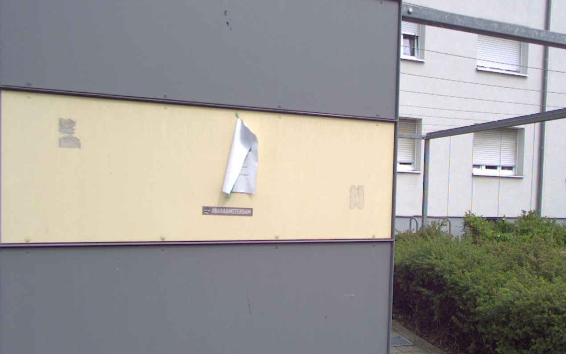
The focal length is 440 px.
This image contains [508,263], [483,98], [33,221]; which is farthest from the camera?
[483,98]

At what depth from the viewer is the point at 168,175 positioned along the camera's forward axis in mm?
1750

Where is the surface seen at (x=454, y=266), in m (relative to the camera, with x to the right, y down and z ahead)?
(1.65, 0.82, 4.07)

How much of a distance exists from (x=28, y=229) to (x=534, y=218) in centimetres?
1229

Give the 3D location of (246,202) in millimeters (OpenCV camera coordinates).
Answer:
(-149, 103, 1857)

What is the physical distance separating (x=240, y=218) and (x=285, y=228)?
0.20 m

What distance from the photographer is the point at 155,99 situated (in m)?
1.71

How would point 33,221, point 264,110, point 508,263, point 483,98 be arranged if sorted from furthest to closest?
point 483,98, point 508,263, point 264,110, point 33,221

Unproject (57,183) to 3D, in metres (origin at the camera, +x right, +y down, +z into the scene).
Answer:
(-0.84, 0.02, 1.74)

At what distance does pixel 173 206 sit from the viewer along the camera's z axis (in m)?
1.78

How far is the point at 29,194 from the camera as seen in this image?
65.8 inches

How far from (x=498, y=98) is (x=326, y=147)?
466 inches

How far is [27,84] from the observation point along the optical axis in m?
1.66

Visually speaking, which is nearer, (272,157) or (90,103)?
(90,103)

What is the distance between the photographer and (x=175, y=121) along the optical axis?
1.76 meters

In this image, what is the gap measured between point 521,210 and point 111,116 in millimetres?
12117

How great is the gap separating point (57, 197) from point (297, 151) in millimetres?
961

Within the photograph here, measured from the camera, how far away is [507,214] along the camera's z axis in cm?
1222

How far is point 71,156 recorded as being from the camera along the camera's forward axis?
168 centimetres

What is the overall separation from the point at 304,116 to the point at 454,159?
1072 cm

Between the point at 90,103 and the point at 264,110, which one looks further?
the point at 264,110

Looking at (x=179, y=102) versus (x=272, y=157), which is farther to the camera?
(x=272, y=157)

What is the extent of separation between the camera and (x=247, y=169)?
1.83 metres
